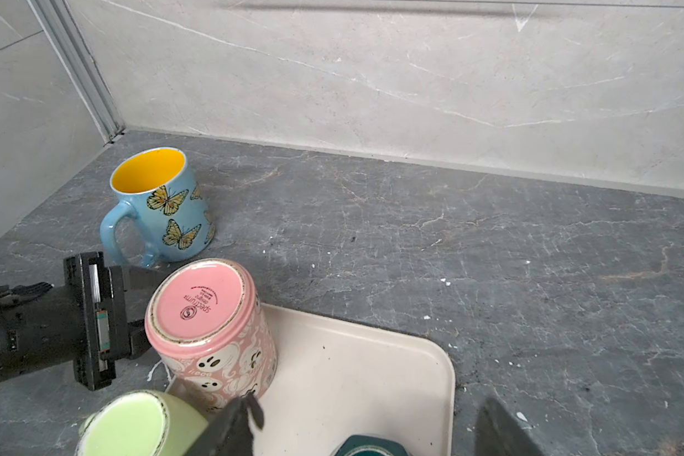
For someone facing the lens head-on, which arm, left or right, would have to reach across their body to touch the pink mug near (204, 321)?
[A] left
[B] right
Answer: A
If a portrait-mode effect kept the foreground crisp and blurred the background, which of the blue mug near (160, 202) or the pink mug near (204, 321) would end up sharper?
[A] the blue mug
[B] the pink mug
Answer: B
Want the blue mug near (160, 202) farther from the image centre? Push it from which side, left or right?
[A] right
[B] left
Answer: A
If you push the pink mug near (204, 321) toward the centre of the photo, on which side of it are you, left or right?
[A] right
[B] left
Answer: B
